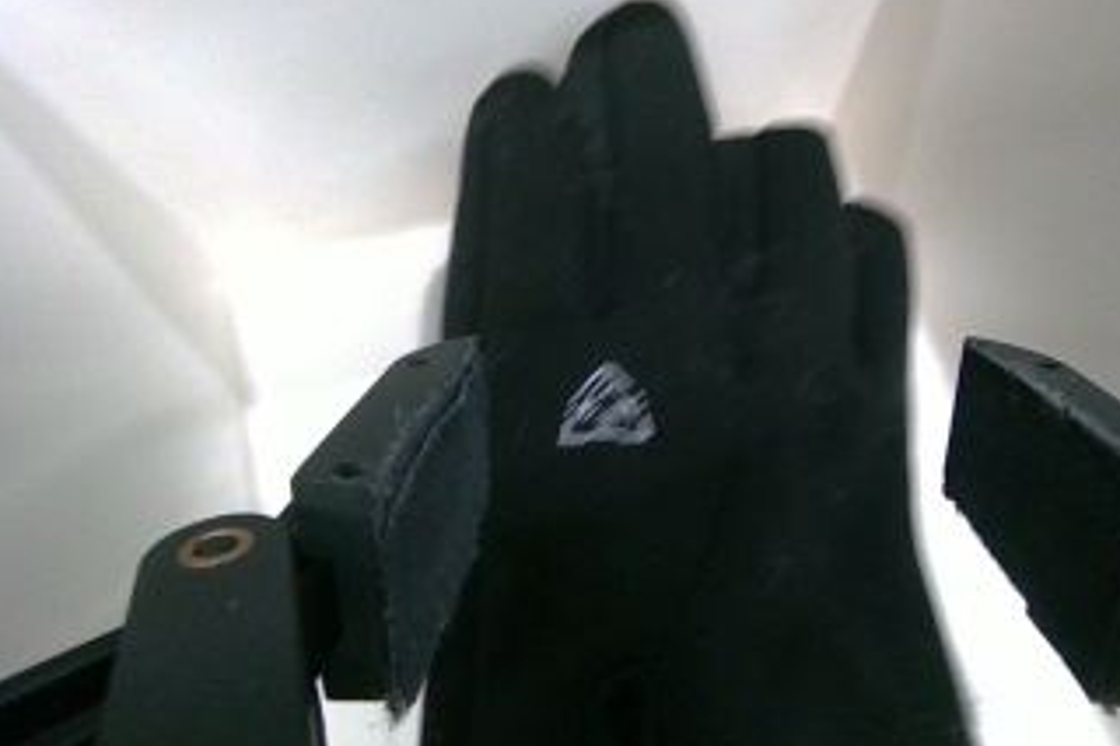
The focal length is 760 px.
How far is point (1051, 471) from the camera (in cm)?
8.3
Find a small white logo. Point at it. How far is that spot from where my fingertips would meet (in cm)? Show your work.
Where the fingertips would meet: pixel (719, 394), depth ≈ 11.4 cm
Small white logo: pixel (610, 418), depth ≈ 19.3 cm
Forward = object depth - fingertip depth = 19.3 - 11.4 = 7.9 cm
Right of the fingertips ≈ -2.1 cm
Down from the fingertips ≈ 1.1 cm
Total distance = sqrt(forward^2 + right^2 + down^2) = sqrt(7.9^2 + (-2.1)^2 + 1.1^2) = 8.2 cm
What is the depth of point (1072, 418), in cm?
8.0
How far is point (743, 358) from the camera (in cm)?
20.1
